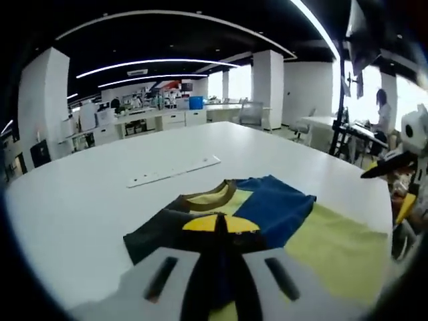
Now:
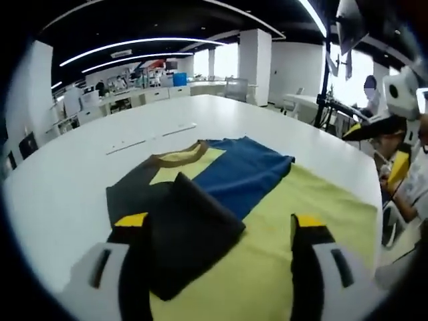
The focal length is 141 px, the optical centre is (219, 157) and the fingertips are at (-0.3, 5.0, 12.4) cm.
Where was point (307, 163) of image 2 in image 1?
[326, 199]
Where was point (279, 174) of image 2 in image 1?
[302, 214]
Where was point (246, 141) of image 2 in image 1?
[271, 180]
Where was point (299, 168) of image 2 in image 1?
[320, 207]
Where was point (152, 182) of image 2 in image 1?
[185, 227]
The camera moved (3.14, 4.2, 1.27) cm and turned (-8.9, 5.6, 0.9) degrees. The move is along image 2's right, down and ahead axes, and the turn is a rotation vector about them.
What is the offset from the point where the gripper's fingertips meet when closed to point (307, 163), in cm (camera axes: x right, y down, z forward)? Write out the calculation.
Same point in image 1: (326, 199)
Lens distortion: too large to triangulate
Depth: about 27.9 cm
Right of the camera: about 20.2 cm
Down from the camera: about 1.4 cm
From the fingertips = (right, down, depth) - fingertips = (20.2, 1.4, 27.9) - (-0.3, 5.0, 12.4) = (20.5, -3.6, 15.5) cm
Between the fingers? no
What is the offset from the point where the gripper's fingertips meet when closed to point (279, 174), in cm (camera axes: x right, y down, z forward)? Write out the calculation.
Same point in image 1: (302, 214)
Lens distortion: too large to triangulate
Depth: about 23.4 cm
Right of the camera: about 10.6 cm
Down from the camera: about 3.0 cm
From the fingertips = (right, down, depth) - fingertips = (10.6, 3.0, 23.4) - (-0.3, 5.0, 12.4) = (10.9, -2.0, 11.0) cm
Between the fingers? no
